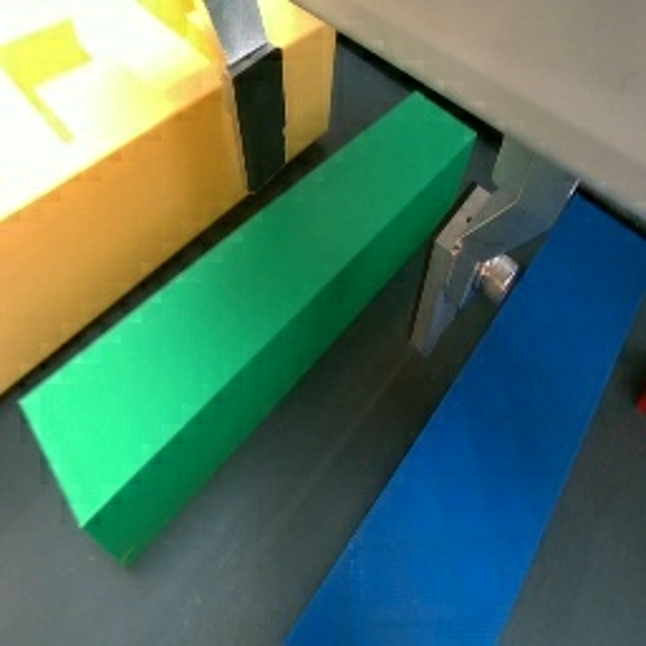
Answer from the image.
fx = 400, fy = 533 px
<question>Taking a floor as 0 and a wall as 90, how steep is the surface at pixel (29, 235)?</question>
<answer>~89°</answer>
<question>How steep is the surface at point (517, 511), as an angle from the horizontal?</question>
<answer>~0°</answer>
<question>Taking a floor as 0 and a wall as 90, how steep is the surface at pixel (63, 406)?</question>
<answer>~1°</answer>
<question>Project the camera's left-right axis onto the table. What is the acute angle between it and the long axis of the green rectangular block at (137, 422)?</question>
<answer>~46°</answer>
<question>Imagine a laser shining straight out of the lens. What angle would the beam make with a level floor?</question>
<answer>~53°</answer>
